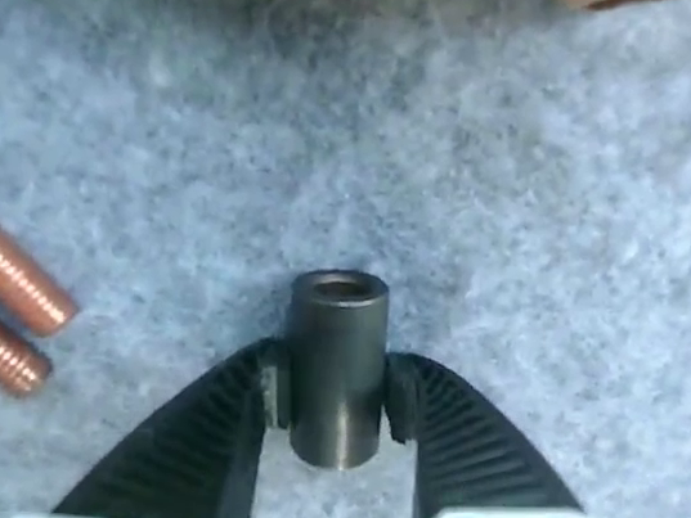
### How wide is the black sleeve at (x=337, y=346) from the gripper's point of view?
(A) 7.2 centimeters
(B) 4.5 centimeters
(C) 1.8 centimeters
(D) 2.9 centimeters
(C) 1.8 centimeters

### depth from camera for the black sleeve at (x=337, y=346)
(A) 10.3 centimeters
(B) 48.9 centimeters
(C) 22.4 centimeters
(A) 10.3 centimeters

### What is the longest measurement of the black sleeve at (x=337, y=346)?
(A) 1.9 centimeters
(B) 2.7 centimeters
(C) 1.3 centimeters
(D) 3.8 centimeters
(D) 3.8 centimeters

